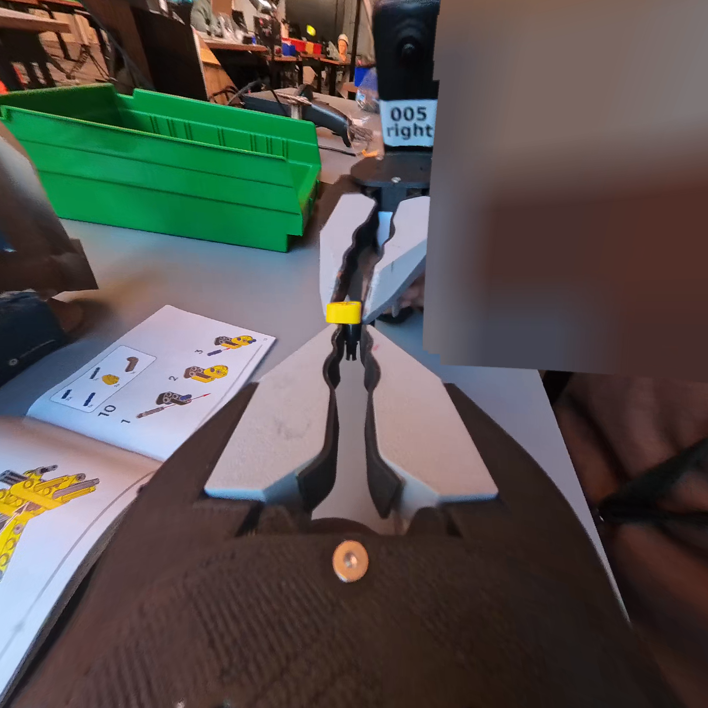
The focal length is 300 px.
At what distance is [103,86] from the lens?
38.6 cm

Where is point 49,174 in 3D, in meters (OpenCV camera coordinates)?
(-0.307, -0.181, 0.300)

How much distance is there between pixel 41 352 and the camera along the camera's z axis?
0.20 metres

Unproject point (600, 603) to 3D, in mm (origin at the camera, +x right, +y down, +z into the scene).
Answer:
(40, 41, 48)

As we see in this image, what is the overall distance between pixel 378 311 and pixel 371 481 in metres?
0.09

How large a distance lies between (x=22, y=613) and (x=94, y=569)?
28mm

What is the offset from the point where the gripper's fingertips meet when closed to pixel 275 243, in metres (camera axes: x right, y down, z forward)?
(-0.092, -0.114, 0.196)

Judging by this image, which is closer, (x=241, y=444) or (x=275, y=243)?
(x=241, y=444)

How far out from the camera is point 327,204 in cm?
19.0

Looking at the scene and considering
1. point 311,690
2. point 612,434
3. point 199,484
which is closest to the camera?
point 311,690

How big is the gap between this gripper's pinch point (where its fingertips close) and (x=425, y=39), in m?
0.16

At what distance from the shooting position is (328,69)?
453.6 centimetres

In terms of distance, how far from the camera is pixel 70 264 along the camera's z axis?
226mm

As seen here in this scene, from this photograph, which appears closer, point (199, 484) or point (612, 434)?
point (199, 484)

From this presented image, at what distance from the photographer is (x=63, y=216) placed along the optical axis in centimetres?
33.5

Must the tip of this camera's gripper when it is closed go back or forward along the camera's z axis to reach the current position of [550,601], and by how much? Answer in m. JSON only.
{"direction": "back", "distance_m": 0.107}

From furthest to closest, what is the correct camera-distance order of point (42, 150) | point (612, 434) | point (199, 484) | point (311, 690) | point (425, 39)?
1. point (42, 150)
2. point (612, 434)
3. point (425, 39)
4. point (199, 484)
5. point (311, 690)

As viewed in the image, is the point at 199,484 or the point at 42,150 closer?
the point at 199,484

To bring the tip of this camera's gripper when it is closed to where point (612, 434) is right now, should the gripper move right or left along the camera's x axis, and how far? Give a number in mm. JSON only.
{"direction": "right", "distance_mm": 189}

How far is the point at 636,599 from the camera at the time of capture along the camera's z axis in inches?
6.33

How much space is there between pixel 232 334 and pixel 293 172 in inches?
13.17

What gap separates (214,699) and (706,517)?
0.23 metres

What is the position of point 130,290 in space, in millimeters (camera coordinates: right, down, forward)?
(-203, -57, 270)

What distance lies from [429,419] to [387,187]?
0.559ft

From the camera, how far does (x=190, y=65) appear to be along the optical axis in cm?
70.6

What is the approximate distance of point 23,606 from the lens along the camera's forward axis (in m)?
0.11

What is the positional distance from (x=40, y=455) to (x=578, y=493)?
0.31m
